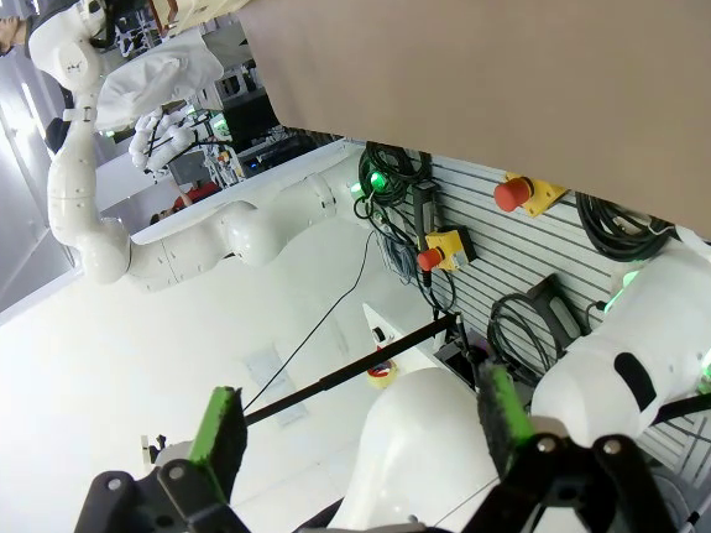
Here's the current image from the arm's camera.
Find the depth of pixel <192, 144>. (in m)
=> 2.72 m.
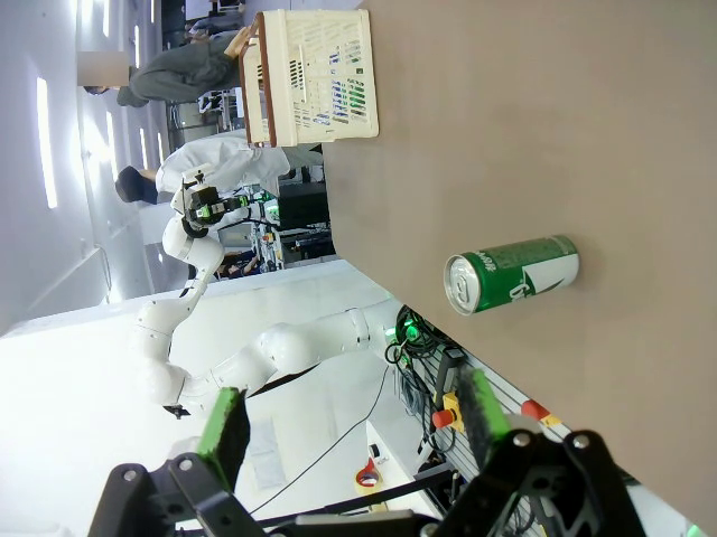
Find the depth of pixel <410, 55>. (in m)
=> 0.56 m.
